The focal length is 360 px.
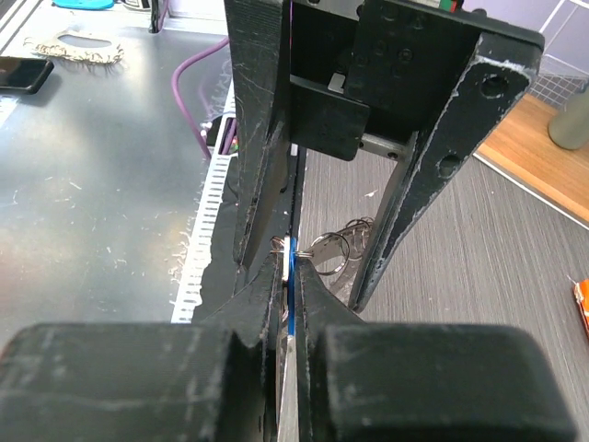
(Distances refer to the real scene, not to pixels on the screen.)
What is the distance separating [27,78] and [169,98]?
0.233 m

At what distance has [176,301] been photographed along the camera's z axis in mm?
433

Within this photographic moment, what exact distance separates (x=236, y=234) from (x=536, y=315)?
447 millimetres

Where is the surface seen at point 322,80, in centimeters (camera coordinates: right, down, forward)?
(1.2, -6.3, 16.3)

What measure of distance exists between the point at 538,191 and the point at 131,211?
591 millimetres

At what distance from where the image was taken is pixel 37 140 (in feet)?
1.782

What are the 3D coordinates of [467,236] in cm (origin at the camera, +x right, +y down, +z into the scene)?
(23.9, 2.2, 50.1)

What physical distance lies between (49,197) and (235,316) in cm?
52.9

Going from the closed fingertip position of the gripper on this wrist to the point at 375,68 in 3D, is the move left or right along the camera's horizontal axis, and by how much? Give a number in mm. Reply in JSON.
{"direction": "right", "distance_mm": 34}

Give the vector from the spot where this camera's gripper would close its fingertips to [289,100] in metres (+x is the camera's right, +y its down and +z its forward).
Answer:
(0.000, -0.069, 0.004)

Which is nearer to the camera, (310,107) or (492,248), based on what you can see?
(310,107)

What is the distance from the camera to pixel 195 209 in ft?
1.633

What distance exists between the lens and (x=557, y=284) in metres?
0.470

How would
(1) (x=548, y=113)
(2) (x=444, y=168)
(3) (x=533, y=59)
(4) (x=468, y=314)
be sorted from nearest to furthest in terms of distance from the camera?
(3) (x=533, y=59) < (2) (x=444, y=168) < (4) (x=468, y=314) < (1) (x=548, y=113)

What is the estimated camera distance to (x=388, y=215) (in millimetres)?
152

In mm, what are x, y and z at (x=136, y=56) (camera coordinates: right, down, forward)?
(-289, -298, 649)

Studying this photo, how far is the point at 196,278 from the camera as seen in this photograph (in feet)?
1.472

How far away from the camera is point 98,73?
62.3 centimetres

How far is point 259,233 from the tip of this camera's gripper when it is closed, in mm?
35

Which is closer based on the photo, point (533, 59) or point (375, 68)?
point (533, 59)

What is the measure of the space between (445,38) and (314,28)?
5.1 centimetres

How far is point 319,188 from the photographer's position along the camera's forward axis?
1.737 ft

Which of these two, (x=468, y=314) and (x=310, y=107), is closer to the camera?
(x=310, y=107)

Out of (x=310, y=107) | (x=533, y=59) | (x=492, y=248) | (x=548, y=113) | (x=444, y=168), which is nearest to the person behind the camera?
(x=533, y=59)

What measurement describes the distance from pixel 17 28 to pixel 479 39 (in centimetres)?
86.4

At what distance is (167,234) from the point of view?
477 mm

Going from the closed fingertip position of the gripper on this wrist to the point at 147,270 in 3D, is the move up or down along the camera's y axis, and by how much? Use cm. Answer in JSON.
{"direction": "down", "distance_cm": 4.4}
